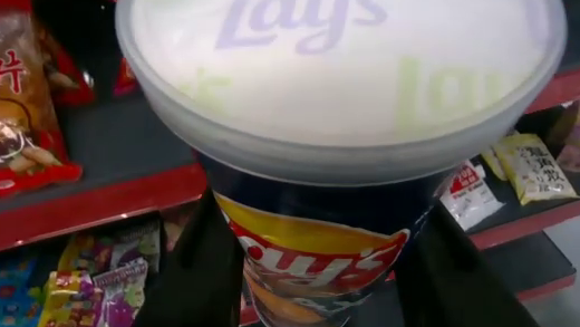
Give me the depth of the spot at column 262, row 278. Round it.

about 4 in

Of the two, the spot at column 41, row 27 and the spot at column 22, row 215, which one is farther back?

the spot at column 41, row 27

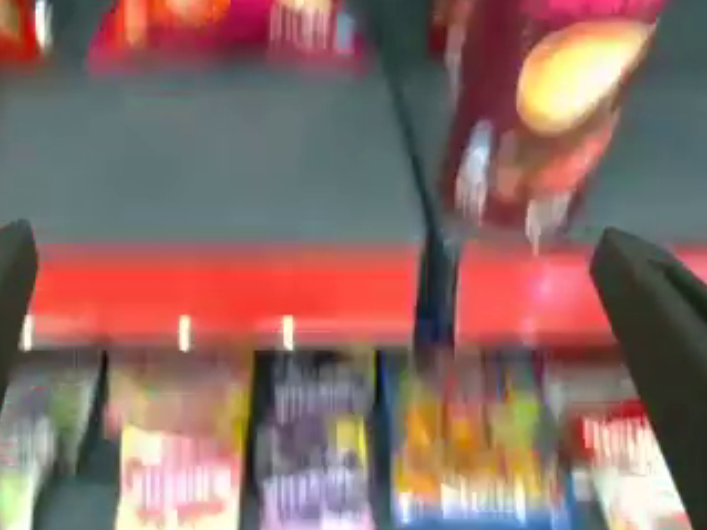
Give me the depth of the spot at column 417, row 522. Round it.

about 26 in

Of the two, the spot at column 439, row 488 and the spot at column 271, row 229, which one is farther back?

the spot at column 439, row 488

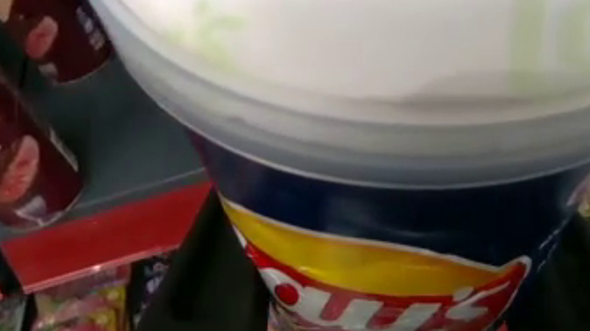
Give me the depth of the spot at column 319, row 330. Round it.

about 3 in

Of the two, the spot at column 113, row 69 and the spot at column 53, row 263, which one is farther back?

the spot at column 113, row 69

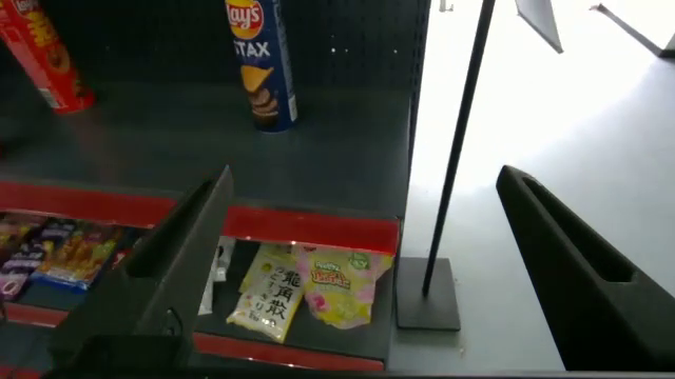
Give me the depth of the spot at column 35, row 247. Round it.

about 35 in

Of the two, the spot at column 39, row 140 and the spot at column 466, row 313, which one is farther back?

the spot at column 466, row 313

